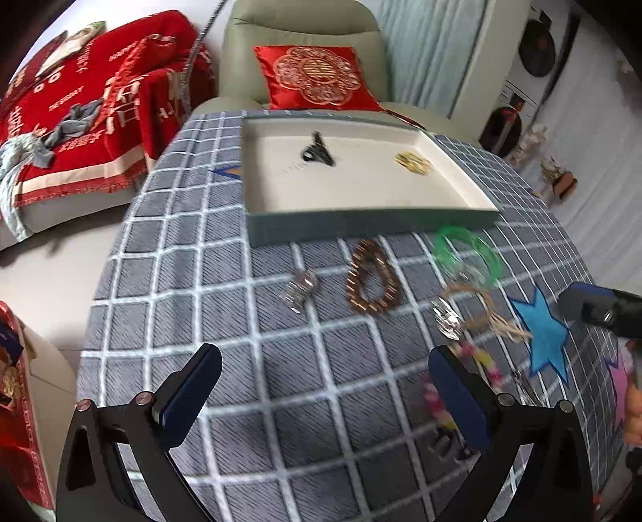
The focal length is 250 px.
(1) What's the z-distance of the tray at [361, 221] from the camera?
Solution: About 19.3 cm.
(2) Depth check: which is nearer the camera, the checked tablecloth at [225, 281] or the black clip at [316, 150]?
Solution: The checked tablecloth.
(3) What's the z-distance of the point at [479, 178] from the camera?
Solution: About 35.8 cm.
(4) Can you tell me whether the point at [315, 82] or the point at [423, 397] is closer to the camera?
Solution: The point at [423, 397].
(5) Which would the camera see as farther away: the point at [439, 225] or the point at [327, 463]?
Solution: The point at [439, 225].
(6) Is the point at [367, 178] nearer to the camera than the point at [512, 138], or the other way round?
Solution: The point at [367, 178].
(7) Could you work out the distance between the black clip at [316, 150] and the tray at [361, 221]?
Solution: About 12.8 cm.
